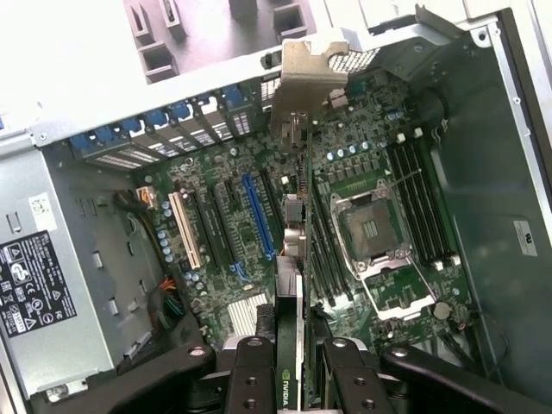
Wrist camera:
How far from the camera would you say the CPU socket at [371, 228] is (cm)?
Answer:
38.2 centimetres
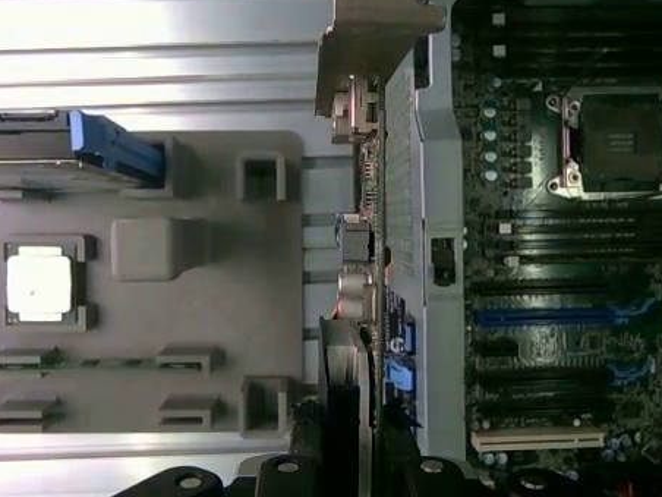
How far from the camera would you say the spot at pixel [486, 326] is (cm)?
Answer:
38.8 centimetres
